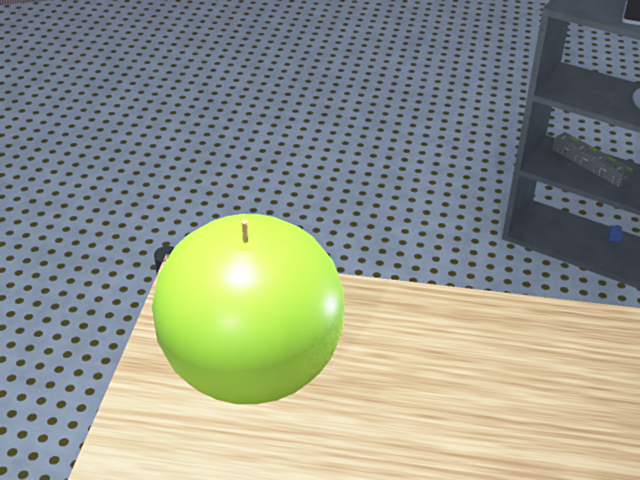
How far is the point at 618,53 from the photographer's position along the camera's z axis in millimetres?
3257

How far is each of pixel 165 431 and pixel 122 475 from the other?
0.03 m

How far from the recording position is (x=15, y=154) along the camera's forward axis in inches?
108.67

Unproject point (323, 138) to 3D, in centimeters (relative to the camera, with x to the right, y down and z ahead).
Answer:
(1.1, -31.2, 283.9)

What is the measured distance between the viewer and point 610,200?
2235mm

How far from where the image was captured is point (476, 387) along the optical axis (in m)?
0.41

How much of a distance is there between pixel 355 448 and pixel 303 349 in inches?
2.07

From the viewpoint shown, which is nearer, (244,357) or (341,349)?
(244,357)

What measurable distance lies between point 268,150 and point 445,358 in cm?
239.8

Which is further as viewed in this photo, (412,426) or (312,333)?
(412,426)

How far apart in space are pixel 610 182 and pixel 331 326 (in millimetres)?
2052

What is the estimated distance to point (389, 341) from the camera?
0.43 m

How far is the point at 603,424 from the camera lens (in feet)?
1.29

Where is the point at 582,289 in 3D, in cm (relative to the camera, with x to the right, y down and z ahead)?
(66.3, 12.5, 233.6)

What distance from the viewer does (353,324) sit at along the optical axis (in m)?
0.44

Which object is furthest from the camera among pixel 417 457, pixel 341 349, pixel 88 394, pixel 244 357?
pixel 88 394

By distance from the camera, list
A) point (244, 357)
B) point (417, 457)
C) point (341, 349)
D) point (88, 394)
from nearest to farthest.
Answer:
1. point (244, 357)
2. point (417, 457)
3. point (341, 349)
4. point (88, 394)

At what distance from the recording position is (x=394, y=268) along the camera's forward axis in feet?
7.84

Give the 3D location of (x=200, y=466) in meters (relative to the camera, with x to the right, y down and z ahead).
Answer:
(-0.048, 0.092, 0.375)

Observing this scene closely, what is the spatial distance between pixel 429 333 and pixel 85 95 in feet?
9.04

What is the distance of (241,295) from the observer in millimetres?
353

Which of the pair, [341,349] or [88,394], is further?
[88,394]

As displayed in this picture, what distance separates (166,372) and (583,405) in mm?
184
